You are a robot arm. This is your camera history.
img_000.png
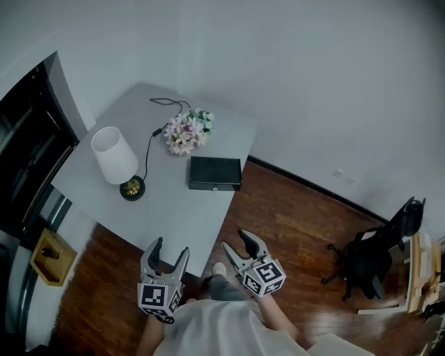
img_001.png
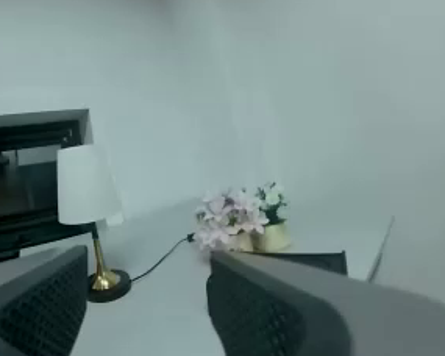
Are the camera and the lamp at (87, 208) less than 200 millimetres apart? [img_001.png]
nope
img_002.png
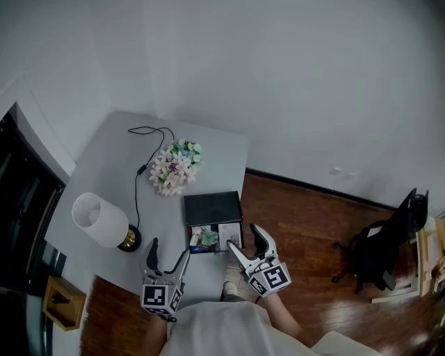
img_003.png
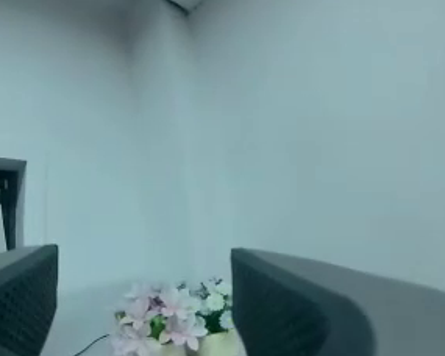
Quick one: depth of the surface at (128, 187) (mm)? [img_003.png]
~1202 millimetres
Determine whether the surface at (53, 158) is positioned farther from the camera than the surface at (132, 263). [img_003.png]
nope
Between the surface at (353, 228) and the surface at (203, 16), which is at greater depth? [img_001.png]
the surface at (203, 16)
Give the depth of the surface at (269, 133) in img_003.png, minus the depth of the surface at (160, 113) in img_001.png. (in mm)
-220 millimetres
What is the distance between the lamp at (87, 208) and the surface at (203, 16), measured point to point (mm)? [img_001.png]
~1139 millimetres
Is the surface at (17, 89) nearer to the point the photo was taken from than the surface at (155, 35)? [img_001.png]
yep
